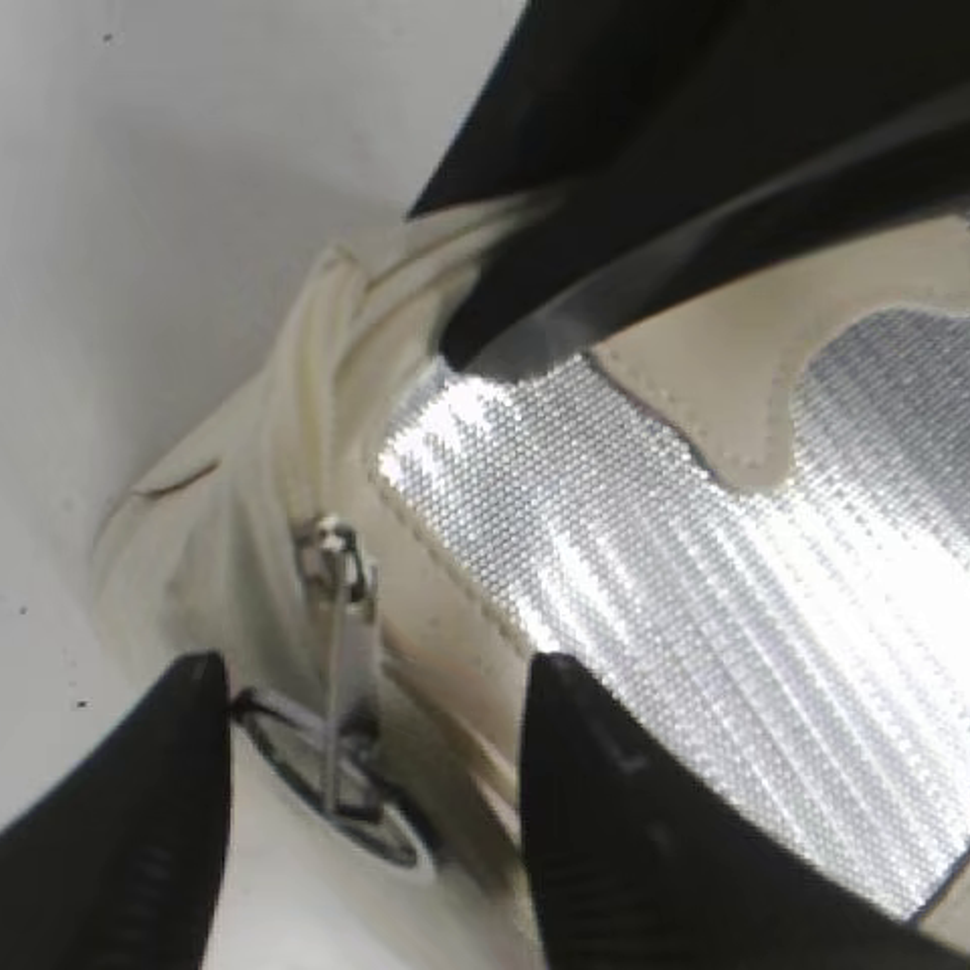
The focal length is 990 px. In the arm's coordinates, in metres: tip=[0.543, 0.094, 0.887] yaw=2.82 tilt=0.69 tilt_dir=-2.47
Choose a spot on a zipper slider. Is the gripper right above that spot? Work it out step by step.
Zipper slider: pixel (346, 576)
Going straight down, the gripper lands at: (374, 745)
Gap right in the picture ~ -0.007 m
Gap up in the picture ~ 0.020 m
Picture right, in the arm's axes = (cos(yaw), sin(yaw)) = (cos(2.82), sin(2.82)) = (-0.949, 0.316)
Picture up, in the arm's axes = (-sin(yaw), cos(yaw)) = (-0.316, -0.949)
Move = gap right * picture right + gap up * picture up = -0.007 * (-0.949, 0.316) + 0.020 * (-0.316, -0.949) = (0.000, -0.021) m
Target = tip + move = (0.543, 0.094) + (0.000, -0.021) = (0.543, 0.073) m
Distance to move = sqrt(0.000**2 + (-0.021)**2) = 0.021 m
Lined up (within 0.02 m)? 0.021 >= 0.02, so no
